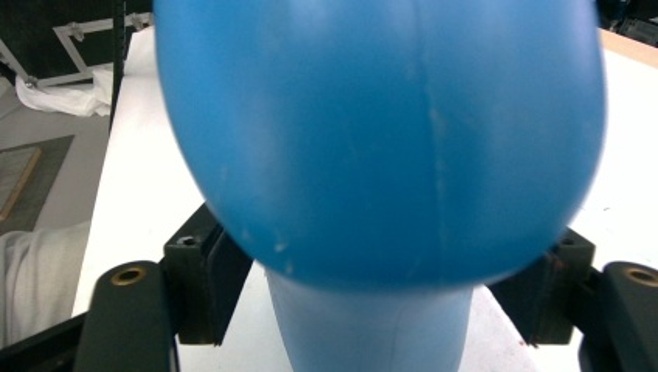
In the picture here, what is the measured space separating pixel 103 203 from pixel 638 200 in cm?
35.9

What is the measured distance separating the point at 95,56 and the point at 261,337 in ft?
6.427

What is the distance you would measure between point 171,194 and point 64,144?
5.306ft

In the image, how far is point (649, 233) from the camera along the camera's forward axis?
0.629 feet

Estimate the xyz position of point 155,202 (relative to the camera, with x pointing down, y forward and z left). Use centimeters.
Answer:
(1.2, 24.0, 12.3)

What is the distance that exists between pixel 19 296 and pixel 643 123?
584 millimetres

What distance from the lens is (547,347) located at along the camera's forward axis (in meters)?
0.151

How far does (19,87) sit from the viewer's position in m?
1.678

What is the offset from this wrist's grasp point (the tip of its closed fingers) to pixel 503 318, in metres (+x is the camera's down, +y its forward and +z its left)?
(0.059, 0.051, -0.077)

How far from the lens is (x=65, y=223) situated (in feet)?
3.714

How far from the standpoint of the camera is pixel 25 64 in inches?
62.46

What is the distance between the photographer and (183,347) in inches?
6.54

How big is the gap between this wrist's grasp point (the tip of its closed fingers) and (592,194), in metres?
0.191

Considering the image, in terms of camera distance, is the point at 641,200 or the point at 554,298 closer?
the point at 554,298

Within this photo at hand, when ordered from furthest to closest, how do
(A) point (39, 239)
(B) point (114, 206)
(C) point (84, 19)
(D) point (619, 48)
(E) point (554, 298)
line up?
(C) point (84, 19) → (A) point (39, 239) → (D) point (619, 48) → (B) point (114, 206) → (E) point (554, 298)

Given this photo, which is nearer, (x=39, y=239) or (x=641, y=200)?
(x=641, y=200)

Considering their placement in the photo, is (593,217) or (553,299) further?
(593,217)

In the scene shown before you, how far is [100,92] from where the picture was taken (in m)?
1.640

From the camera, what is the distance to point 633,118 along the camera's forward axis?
268 mm

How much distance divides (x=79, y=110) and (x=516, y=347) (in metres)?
2.018

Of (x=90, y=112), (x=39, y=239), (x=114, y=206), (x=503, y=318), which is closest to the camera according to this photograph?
(x=503, y=318)

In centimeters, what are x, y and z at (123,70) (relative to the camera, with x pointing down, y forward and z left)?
(-14.1, 40.9, 25.0)

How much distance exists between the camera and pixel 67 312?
0.343 m

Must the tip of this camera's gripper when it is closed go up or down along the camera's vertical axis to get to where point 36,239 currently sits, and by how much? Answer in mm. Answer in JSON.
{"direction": "down", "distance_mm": 56}

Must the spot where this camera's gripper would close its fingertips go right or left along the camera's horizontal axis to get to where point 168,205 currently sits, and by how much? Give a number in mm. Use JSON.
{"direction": "left", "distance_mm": 122}

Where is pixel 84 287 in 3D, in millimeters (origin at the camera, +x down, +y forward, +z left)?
(59, 194, 142)

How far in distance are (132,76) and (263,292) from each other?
34.1 cm
